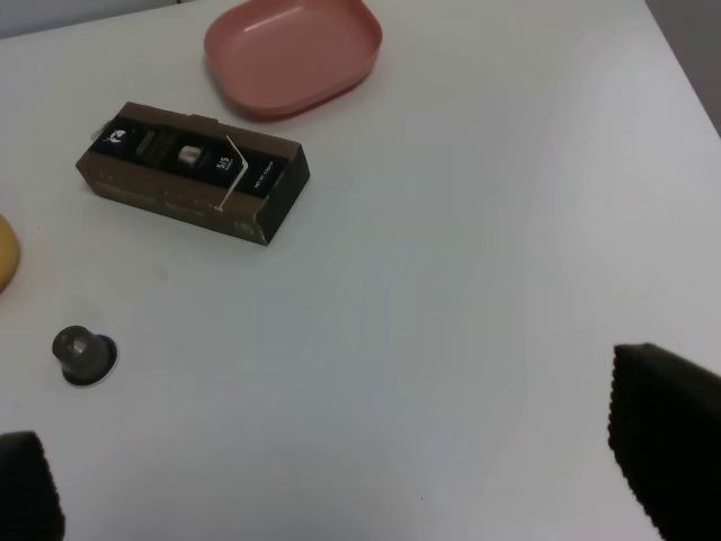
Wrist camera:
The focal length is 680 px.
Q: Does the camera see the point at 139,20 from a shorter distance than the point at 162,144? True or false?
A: False.
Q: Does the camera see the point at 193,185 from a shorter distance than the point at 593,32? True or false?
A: True.
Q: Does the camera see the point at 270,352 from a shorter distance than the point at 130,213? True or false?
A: True.
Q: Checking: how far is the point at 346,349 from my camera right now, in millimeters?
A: About 407 millimeters from the camera.
